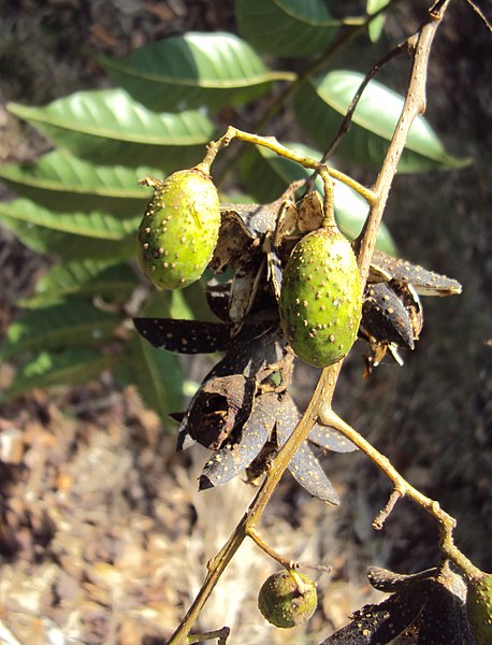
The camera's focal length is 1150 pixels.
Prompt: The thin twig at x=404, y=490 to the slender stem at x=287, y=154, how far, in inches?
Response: 3

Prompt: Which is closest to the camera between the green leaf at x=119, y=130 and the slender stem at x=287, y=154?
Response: slender stem

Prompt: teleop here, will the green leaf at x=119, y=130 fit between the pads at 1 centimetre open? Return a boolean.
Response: False

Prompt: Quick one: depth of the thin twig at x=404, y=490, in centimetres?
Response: 27

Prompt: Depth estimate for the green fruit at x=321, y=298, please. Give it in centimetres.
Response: 25

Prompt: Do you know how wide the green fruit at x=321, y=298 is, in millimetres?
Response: 18

